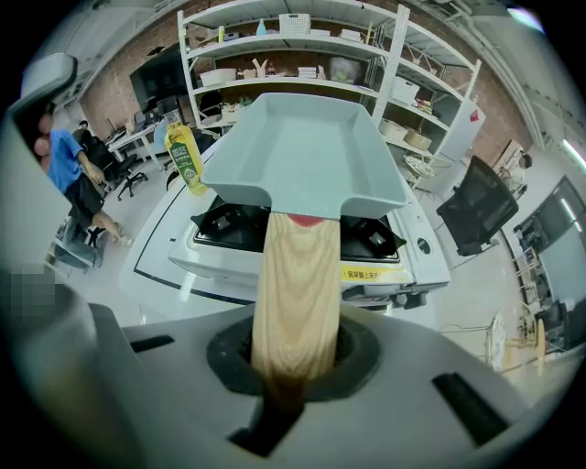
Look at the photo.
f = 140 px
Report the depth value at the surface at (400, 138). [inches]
46.9
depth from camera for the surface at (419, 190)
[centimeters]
175.7
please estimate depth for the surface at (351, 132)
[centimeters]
15.3
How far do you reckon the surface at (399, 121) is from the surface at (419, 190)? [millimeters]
1110
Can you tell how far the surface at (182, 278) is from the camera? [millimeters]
178
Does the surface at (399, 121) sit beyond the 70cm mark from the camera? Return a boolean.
True
